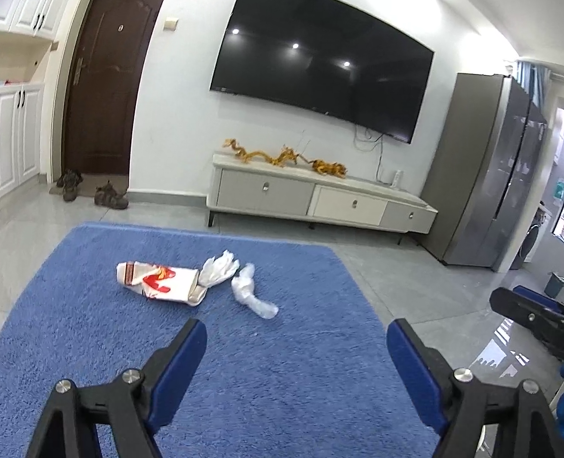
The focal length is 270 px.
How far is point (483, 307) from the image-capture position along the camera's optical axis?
1.43m

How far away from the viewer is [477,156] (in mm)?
1624

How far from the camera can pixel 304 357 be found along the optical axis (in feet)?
1.04

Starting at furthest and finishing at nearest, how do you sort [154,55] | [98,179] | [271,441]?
1. [98,179]
2. [154,55]
3. [271,441]

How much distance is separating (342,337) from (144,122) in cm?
175.2

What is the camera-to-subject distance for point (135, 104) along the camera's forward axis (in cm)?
144.8

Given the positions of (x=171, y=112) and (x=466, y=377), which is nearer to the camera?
(x=466, y=377)

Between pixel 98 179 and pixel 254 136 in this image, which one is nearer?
pixel 254 136

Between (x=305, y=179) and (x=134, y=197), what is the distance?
120.0cm

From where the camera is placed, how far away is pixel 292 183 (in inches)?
63.85

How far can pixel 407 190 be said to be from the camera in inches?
86.74

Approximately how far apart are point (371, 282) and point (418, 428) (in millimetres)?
1259

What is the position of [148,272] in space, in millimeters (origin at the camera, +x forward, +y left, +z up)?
(351, 197, -60)

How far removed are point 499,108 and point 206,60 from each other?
215.5 centimetres

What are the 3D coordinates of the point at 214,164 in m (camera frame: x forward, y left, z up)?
(1.451, 0.388, 0.371)

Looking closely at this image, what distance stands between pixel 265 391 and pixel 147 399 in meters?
0.24

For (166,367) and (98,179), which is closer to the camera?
(166,367)

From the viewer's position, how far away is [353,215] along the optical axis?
6.021 ft

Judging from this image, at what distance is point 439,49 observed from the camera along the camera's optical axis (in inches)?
63.84

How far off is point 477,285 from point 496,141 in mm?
1196

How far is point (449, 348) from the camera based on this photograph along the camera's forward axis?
1012 mm

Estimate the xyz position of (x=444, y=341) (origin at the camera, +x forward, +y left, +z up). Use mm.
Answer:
(1049, -806, -551)

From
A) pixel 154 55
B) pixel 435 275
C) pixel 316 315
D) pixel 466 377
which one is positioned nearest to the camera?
pixel 466 377
